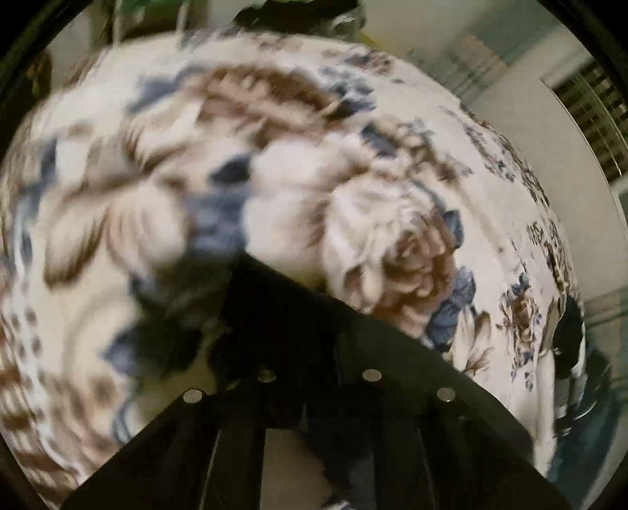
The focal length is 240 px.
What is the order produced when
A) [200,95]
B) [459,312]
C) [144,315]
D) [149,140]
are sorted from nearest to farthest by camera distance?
1. [144,315]
2. [149,140]
3. [200,95]
4. [459,312]

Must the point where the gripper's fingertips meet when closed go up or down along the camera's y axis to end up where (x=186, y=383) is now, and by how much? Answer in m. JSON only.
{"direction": "down", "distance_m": 0.030}

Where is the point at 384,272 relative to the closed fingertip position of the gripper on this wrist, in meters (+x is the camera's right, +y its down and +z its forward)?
(0.055, -0.030, 0.052)

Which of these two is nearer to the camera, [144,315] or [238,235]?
[144,315]

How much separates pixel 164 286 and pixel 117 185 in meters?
0.083

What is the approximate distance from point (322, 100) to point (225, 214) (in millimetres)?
186

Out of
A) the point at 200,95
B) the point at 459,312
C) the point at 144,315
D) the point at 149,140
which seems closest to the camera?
the point at 144,315

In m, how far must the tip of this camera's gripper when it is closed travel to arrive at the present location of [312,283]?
0.034

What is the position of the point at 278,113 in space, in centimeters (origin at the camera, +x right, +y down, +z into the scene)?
(-3.4, -14.2, 19.0)

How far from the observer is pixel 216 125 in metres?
0.160

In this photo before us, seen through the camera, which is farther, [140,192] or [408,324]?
[408,324]

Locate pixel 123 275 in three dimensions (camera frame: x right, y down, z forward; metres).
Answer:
(-0.111, 0.005, 0.106)

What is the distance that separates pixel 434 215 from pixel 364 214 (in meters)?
0.101

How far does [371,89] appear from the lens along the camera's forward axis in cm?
29.2

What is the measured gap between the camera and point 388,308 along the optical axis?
17.4 cm

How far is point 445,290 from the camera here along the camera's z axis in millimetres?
209

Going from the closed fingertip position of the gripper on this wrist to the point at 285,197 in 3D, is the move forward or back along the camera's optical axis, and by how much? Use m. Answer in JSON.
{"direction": "forward", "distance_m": 0.035}

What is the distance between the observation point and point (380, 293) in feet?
0.574

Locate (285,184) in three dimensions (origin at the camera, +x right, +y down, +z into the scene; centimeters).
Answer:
(-2.1, -6.0, 16.9)

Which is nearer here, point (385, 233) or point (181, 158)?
point (181, 158)

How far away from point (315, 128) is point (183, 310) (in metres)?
0.193

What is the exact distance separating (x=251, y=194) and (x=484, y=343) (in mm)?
290

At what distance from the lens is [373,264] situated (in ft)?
0.589

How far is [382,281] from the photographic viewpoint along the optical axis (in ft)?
0.586

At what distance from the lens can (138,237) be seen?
0.116m

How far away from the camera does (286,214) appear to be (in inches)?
6.37

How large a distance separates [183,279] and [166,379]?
58mm
